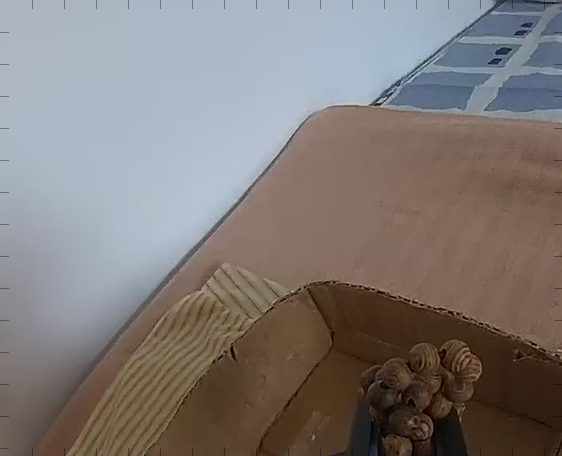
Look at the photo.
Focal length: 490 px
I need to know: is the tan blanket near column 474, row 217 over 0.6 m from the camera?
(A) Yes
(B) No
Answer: (B) No
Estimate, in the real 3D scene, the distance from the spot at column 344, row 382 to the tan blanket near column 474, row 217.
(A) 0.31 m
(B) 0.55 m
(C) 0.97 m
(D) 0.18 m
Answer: (D) 0.18 m
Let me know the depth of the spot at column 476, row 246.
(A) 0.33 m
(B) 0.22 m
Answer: (A) 0.33 m
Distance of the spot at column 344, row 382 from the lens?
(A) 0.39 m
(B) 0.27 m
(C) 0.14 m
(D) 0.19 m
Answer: (B) 0.27 m
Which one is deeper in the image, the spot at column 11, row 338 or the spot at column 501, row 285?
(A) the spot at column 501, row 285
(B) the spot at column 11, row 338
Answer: (B) the spot at column 11, row 338
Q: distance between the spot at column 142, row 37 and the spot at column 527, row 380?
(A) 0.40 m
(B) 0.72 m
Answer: (A) 0.40 m
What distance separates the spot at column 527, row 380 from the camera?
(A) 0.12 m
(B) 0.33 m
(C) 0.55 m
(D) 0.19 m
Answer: (D) 0.19 m
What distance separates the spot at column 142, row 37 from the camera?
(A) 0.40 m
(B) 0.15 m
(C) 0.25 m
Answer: (A) 0.40 m
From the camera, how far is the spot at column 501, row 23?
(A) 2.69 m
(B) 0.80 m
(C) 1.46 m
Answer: (B) 0.80 m
